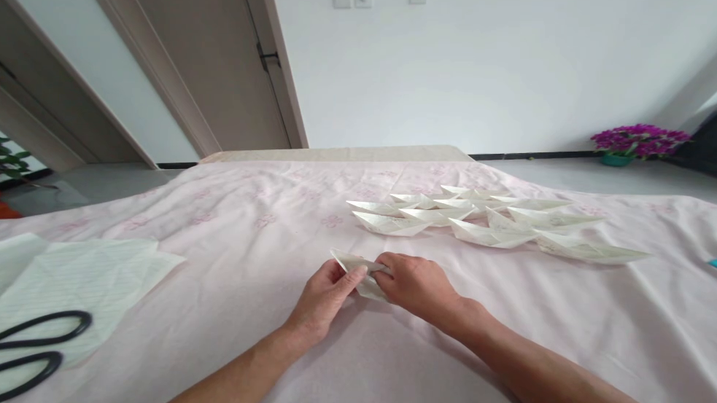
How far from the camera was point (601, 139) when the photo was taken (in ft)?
5.833

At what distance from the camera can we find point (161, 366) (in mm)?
255

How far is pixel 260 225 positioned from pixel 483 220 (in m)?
0.485

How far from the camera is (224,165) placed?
844 millimetres

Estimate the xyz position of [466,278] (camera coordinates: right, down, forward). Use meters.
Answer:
(0.171, 0.162, 0.346)

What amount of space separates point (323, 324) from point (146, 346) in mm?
238

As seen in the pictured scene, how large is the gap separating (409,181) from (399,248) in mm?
319

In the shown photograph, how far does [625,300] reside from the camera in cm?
30.2

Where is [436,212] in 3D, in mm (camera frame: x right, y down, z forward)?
(158, 31, 451)

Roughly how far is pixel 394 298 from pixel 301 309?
10.9 cm

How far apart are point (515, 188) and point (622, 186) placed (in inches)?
87.94

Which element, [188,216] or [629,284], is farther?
[188,216]

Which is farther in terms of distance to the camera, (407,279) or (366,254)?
(366,254)

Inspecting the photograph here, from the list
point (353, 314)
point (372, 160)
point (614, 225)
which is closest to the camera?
point (353, 314)

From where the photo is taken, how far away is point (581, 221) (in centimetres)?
41.9

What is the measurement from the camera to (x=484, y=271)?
1.170ft

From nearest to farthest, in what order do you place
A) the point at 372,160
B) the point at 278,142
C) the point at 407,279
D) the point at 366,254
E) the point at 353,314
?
the point at 407,279
the point at 353,314
the point at 366,254
the point at 372,160
the point at 278,142

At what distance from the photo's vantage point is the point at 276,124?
6.246 ft

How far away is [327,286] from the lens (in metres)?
0.273

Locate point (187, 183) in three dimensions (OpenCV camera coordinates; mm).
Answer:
(-492, -67, 675)

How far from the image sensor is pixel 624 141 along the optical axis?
161.2cm

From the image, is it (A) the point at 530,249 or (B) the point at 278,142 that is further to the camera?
(B) the point at 278,142

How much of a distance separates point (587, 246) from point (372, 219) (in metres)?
0.357
